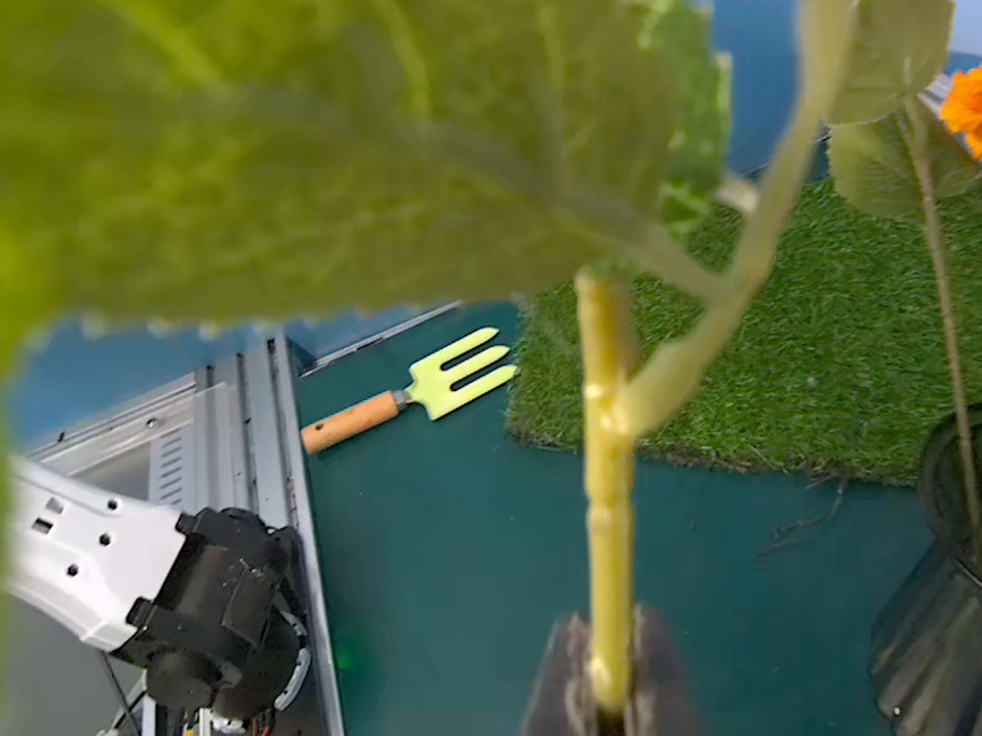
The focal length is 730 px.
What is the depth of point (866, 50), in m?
0.295
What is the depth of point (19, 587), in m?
0.384
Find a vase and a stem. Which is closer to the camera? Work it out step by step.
Vase: pixel (972, 660), depth: about 36.4 cm
Stem: pixel (914, 112), depth: about 31.5 cm
Comparison: 31.5 < 36.4
Closer: stem
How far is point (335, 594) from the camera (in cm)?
56.5
